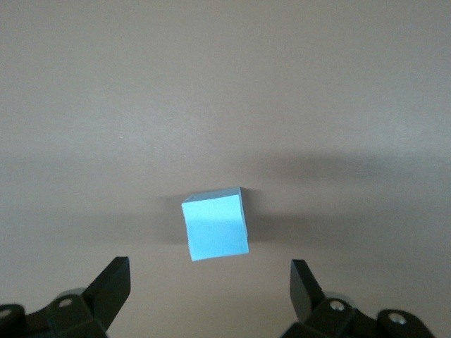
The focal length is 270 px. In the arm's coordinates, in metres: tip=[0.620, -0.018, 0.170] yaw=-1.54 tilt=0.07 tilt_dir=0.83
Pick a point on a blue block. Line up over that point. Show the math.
Blue block: pixel (213, 215)
Going straight down, the gripper lands at: (223, 230)
Gap right in the picture ≈ -0.009 m
Gap up in the picture ≈ 0.016 m
Picture right, in the arm's axes = (cos(yaw), sin(yaw)) = (cos(-1.54), sin(-1.54)) = (0.031, -1.000)
Picture up, in the arm's axes = (-sin(yaw), cos(yaw)) = (1.000, 0.031)
Move = gap right × picture right + gap up × picture up = -0.009 × (0.031, -1.000) + 0.016 × (1.000, 0.031) = (0.016, 0.009) m
Goal = tip + move = (0.620, -0.018) + (0.016, 0.009) = (0.636, -0.009) m
Distance to move = √(0.016² + 0.009²) = 0.018 m
Lined up before the move (within 0.02 m)? 0.018 < 0.02, so yes
